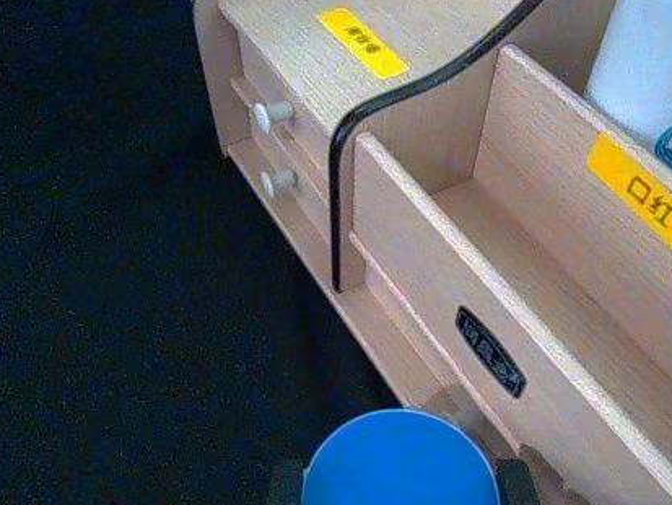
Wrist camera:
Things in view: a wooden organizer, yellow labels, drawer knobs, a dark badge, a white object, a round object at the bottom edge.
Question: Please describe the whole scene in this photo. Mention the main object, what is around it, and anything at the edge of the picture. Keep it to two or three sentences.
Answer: A light wooden desktop organizer with small drawers, an open compartment, black edging and yellow labels stands against a very dark background. A white object is partly visible at the top right. A round blue object is held between dark gripper fingers at the bottom edge.

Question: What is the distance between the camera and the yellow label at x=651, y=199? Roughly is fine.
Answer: It's 18 centimeters away.

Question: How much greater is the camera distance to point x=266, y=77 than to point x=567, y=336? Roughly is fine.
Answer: Just about 5 centimeters.

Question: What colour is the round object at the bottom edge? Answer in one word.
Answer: Blue

